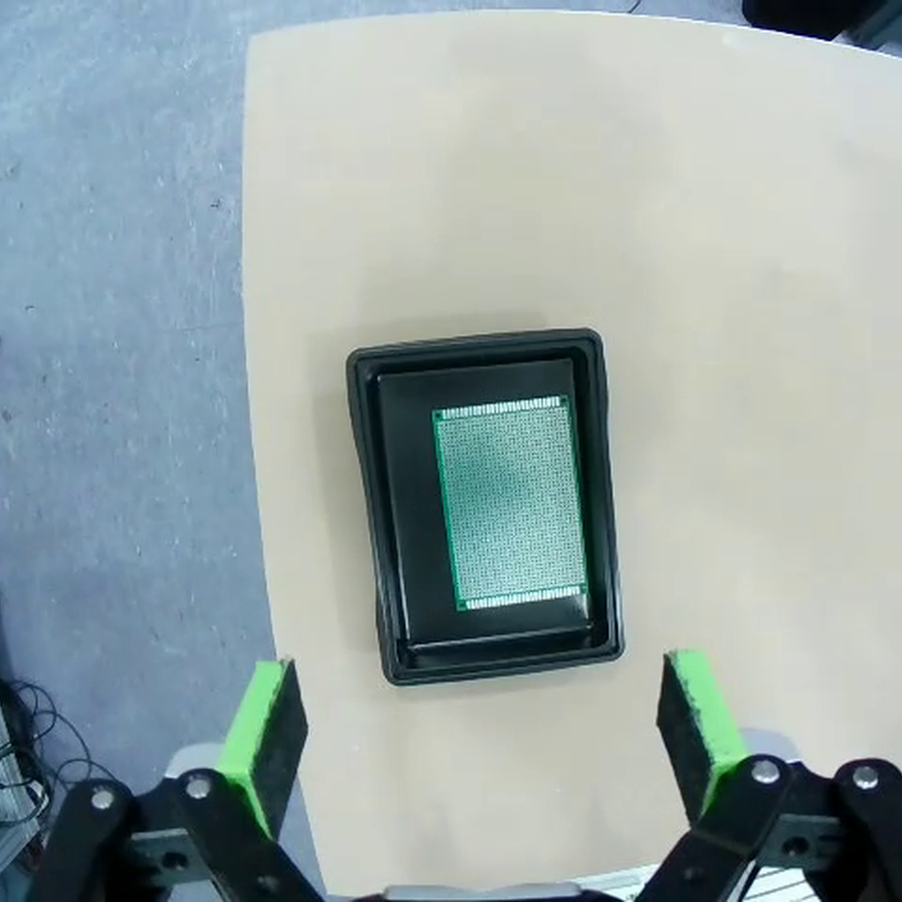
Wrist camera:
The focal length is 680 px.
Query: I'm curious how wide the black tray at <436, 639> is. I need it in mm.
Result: 132mm
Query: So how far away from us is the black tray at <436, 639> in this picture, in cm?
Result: 39.7cm
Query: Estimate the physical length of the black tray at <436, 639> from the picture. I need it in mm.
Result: 190mm
